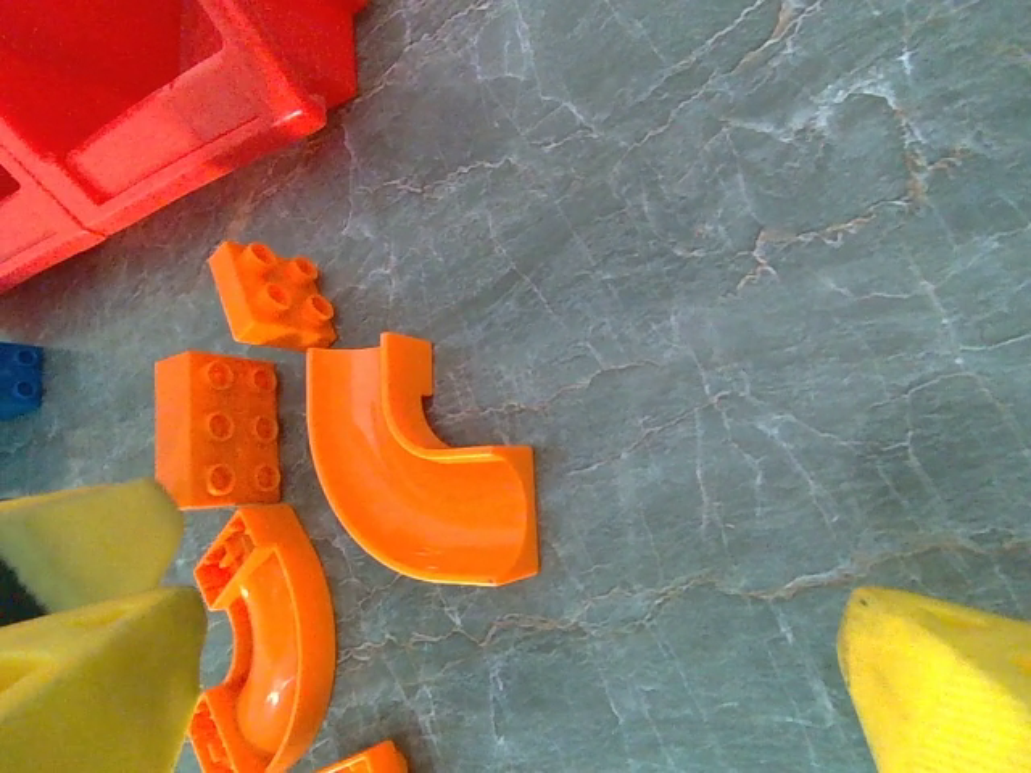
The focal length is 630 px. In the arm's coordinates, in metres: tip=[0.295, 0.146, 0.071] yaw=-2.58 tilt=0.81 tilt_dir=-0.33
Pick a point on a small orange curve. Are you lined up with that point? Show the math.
Small orange curve: pixel (445, 514)
Where the gripper would land if lowered straight down: (664, 568)
Offset right in the image ~ -0.052 m
Offset up in the image ~ 0.011 m
Image right, in the arm's axes = (cos(yaw), sin(yaw)) = (cos(-2.58), sin(-2.58)) = (-0.846, -0.533)
Image up, in the arm's axes = (-sin(yaw), cos(yaw)) = (0.533, -0.846)
Move = offset right * image right + offset up * image up = -0.052 * (-0.846, -0.533) + 0.011 * (0.533, -0.846) = (0.050, 0.018) m
Target = tip + move = (0.295, 0.146) + (0.050, 0.018) = (0.345, 0.164) m
Length of the move = sqrt(0.050**2 + 0.018**2) = 0.053 m
Lined up (within 0.02 m)? 0.053 >= 0.02, so no
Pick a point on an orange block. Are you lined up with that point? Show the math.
Orange block: pixel (216, 427)
Where the gripper would land if lowered straight down: (664, 568)
Offset right in the image ~ -0.131 m
Offset up in the image ~ 0.035 m
Image right, in the arm's axes = (cos(yaw), sin(yaw)) = (cos(-2.58), sin(-2.58)) = (-0.846, -0.533)
Image up, in the arm's axes = (-sin(yaw), cos(yaw)) = (0.533, -0.846)
Move = offset right * image right + offset up * image up = -0.131 * (-0.846, -0.533) + 0.035 * (0.533, -0.846) = (0.129, 0.040) m
Target = tip + move = (0.295, 0.146) + (0.129, 0.040) = (0.424, 0.186) m
Length of the move = sqrt(0.129**2 + 0.040**2) = 0.135 m
Lined up (within 0.02 m)? 0.135 >= 0.02, so no
